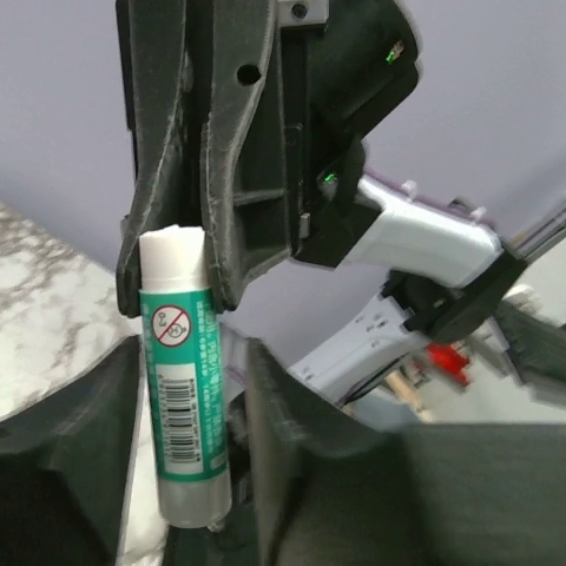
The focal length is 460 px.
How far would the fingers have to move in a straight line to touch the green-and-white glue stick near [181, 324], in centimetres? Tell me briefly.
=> The distance separating the green-and-white glue stick near [181, 324] from the fingertips is 4.1cm.
